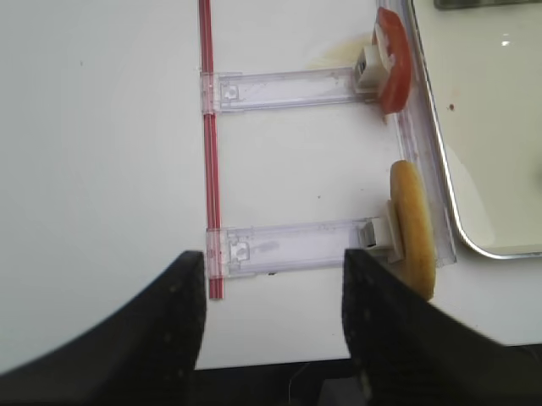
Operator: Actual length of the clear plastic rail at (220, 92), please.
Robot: 13.5 cm
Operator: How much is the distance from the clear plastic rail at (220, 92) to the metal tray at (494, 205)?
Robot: 24.7 cm
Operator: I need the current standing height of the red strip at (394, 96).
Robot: 6.0 cm
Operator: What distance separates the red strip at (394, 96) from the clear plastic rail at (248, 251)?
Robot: 16.5 cm
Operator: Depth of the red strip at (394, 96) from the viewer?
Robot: 31.8 cm
